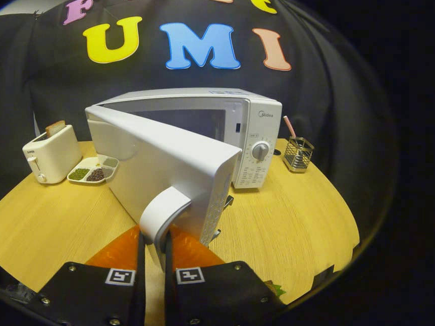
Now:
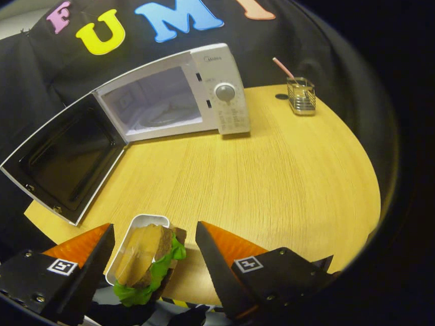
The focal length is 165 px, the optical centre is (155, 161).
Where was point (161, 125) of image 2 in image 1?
hidden
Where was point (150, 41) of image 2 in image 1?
[159, 64]
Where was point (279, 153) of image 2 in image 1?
[286, 208]
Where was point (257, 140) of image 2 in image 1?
[265, 195]
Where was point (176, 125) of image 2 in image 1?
hidden
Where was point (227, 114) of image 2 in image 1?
[251, 170]
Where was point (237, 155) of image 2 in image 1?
[252, 210]
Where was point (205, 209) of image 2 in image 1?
hidden
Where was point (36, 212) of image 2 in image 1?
out of view
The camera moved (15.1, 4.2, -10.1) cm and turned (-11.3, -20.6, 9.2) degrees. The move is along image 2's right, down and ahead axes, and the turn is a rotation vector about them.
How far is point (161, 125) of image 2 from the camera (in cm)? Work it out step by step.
Match in image 1: hidden, so can't triangulate
Estimated depth ≈ 48.7 cm
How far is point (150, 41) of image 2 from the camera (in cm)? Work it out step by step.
Match in image 1: (159, 64)
Lens distortion: too large to triangulate
Estimated depth ≈ 57.3 cm
